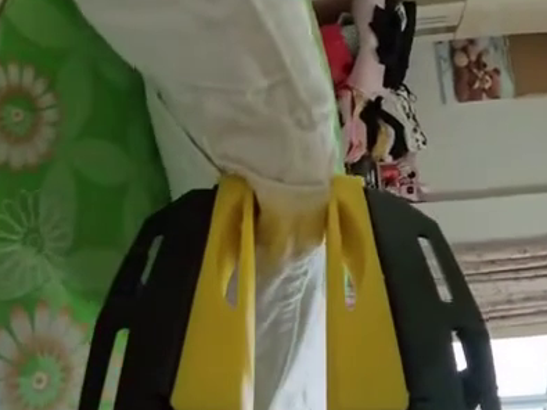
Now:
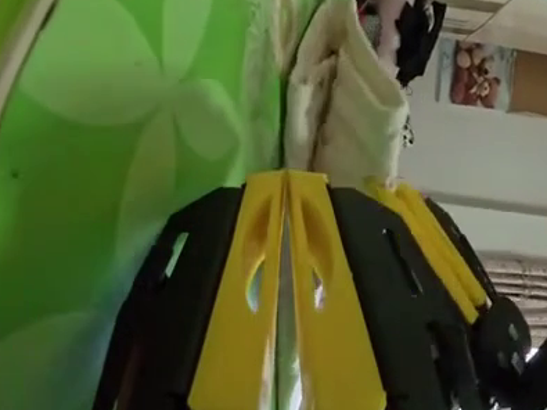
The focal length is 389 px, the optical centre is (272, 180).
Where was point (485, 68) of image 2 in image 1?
[483, 62]
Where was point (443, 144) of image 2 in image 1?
[460, 143]
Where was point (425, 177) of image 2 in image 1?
[450, 178]
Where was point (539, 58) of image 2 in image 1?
[531, 39]
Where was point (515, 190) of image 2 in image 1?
[540, 172]
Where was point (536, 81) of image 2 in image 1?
[535, 61]
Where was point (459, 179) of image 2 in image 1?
[483, 173]
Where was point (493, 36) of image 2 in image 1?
[481, 28]
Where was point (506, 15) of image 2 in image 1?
[480, 1]
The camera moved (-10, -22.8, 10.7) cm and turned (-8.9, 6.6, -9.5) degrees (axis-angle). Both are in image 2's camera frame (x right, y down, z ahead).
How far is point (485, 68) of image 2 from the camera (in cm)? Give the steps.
Same point in image 1: (483, 62)
Lens distortion: too large to triangulate
Depth ≈ 245.9 cm
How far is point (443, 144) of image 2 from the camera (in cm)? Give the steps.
Same point in image 1: (460, 143)
Lens distortion: too large to triangulate
Depth ≈ 262.1 cm
